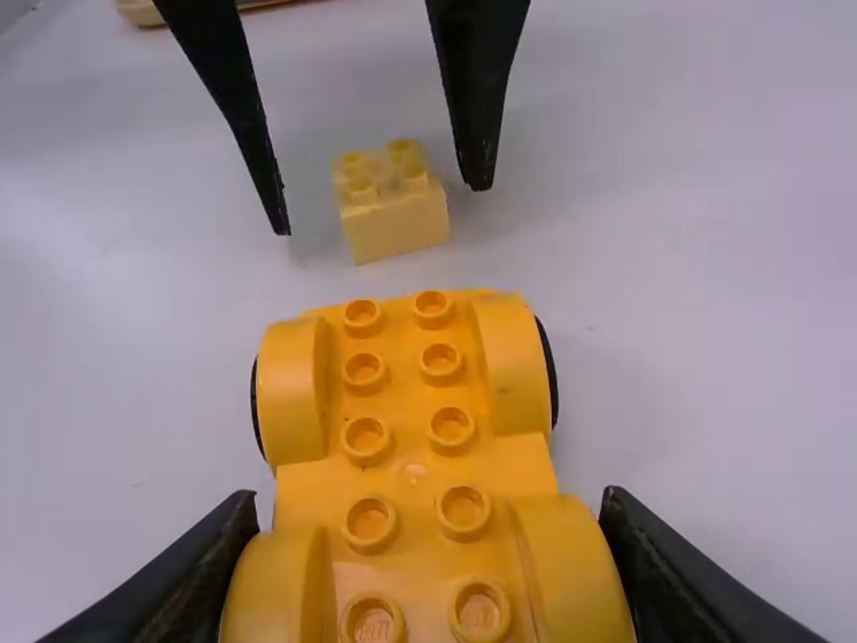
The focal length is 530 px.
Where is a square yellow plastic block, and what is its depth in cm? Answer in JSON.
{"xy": [391, 197], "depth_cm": 15.9}
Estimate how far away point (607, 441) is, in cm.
12.0
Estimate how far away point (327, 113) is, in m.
0.246
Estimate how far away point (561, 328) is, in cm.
14.4
